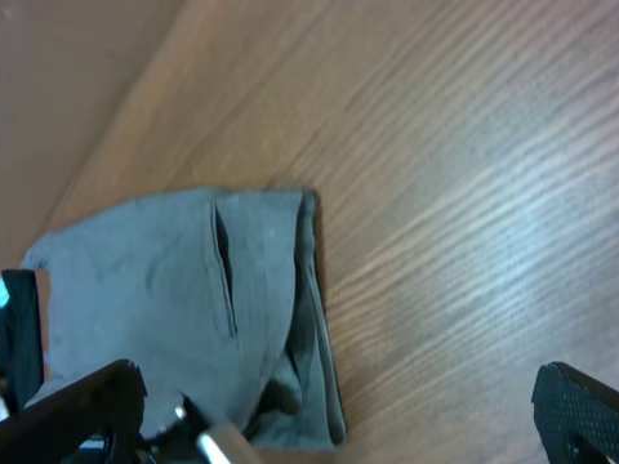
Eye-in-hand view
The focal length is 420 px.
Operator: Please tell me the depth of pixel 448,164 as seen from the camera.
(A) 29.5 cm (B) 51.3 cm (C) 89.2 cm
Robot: (A) 29.5 cm
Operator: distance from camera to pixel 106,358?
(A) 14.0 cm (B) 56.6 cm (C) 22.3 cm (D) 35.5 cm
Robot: (B) 56.6 cm
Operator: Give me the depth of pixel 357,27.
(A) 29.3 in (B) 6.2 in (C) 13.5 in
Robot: (C) 13.5 in
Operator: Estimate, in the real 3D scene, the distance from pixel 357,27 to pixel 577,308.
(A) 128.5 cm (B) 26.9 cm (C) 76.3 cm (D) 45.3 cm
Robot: (B) 26.9 cm
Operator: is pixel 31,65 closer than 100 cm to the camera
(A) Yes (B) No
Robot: (A) Yes
